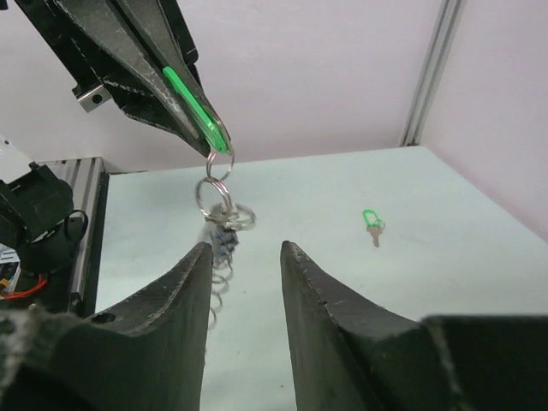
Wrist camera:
Give me the depth of the point at column 518, row 193. Answer in a sentence.
Along the camera's viewing axis, the point at column 518, row 193 is 26.5 in out.
What's farther from the viewpoint: the point at column 360, row 204 or the point at column 122, row 74? Answer in a sentence.
Between the point at column 360, row 204 and the point at column 122, row 74, the greater distance from the camera belongs to the point at column 360, row 204.
depth check: the point at column 159, row 203 vs the point at column 256, row 80, which is farther
Answer in a sentence.
Ranking the point at column 159, row 203 and the point at column 256, row 80 by depth, the farther comes out as the point at column 256, row 80.
Give the depth of the point at column 175, row 309 relative to the camera. Answer in a sentence.
The range from the camera to the point at column 175, row 309 is 3.1 in.
How far does the camera sit from the point at column 396, row 74? Answer in a sentence.
In this image, the depth of the point at column 396, row 74 is roughly 32.6 in.
The point at column 518, row 193 from the point at column 122, row 74, distance? Answer in a sentence.
distance from the point at column 518, row 193 to the point at column 122, row 74 is roughly 27.6 in
